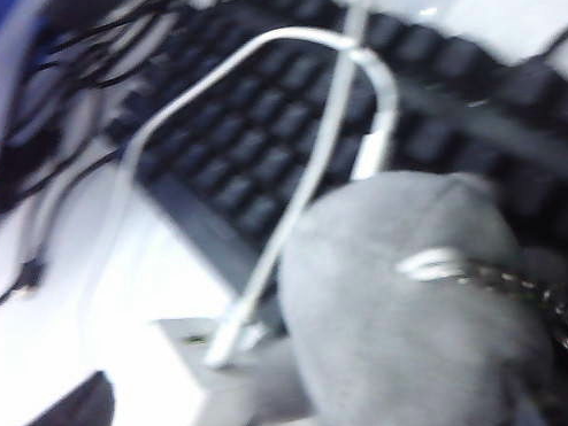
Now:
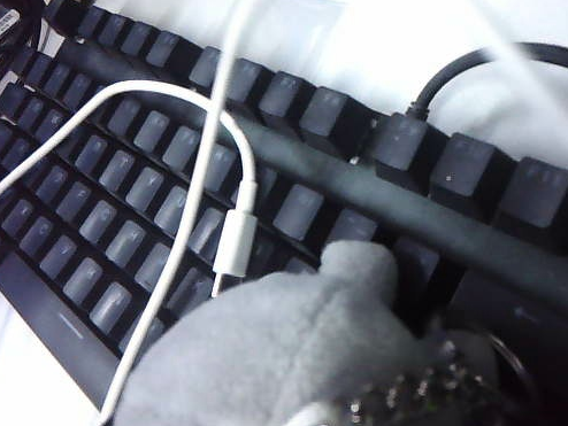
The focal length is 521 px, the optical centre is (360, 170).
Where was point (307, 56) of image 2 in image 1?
[431, 19]
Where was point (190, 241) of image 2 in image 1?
[329, 164]
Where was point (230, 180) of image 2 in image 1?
[369, 112]
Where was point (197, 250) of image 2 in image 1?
[335, 171]
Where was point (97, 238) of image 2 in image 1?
[244, 161]
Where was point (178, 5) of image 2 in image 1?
out of view
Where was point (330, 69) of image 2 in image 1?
[453, 30]
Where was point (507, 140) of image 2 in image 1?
out of view
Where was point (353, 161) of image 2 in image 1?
[478, 102]
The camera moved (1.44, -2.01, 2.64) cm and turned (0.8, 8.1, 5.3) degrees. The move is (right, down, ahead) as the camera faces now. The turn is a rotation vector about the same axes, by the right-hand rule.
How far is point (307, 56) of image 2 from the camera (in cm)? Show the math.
Match in image 1: (431, 19)
Lens distortion: small
Corrected for the turn = (431, 19) rotated by (-0.8, -8.1, -5.3) degrees = (343, 25)
Shift in x = 343 - 307 = 36 px
Pixels from centre = 343 - 360 = -17 px
Depth = (focal length * move right - pixels from centre * move ahead) / shift = (521 * 1.44 - (-17) * 2.64) / 36 = (750.24 - (-44.88)) / 36 = 795.12 / 36 = 22.1 cm
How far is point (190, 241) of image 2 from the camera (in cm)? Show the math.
Match in image 1: (329, 164)
Lens distortion: small
Corrected for the turn = (329, 164) rotated by (-0.8, -8.1, -5.3) degrees = (254, 178)
Shift in x = 254 - 190 = 64 px
Pixels from centre = 254 - 360 = -106 px
Depth = (focal length * move right - pixels from centre * move ahead) / shift = (521 * 1.44 - (-106) * 2.64) / 64 = (750.24 - (-279.84)) / 64 = 1030.08 / 64 = 16.1 cm
